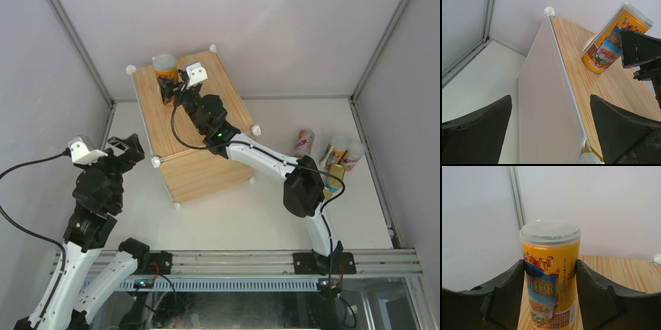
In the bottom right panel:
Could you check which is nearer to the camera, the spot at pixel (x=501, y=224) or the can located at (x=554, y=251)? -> the can located at (x=554, y=251)
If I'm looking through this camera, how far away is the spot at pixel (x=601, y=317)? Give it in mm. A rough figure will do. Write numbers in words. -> seventy-one millimetres
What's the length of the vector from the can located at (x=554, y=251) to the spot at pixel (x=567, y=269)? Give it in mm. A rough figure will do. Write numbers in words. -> twenty-five millimetres
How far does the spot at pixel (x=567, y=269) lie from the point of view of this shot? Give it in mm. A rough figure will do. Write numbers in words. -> one hundred twenty-nine millimetres
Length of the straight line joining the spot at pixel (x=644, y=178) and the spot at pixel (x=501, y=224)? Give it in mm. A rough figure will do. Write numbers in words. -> five hundred thirteen millimetres
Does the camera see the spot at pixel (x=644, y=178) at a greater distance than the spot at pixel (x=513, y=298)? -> yes
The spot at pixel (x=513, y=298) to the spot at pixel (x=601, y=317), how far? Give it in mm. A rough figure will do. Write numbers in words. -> fifty-eight millimetres
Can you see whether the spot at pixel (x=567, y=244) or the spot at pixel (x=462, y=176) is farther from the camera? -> the spot at pixel (x=462, y=176)
